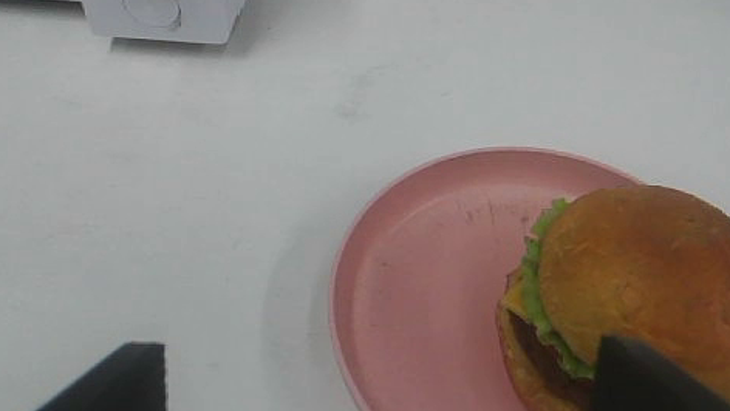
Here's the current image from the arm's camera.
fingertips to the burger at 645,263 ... 220 mm
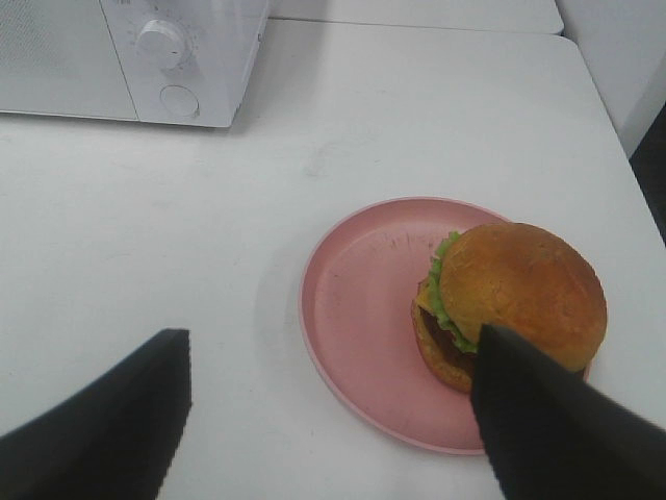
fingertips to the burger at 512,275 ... 220 mm
